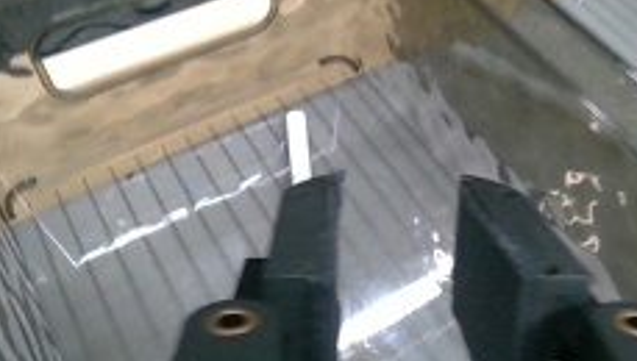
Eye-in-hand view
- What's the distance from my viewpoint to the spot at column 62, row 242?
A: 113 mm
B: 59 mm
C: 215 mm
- C
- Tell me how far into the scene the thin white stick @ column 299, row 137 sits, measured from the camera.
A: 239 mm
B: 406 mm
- A
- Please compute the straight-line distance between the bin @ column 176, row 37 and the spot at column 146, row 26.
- 13 mm
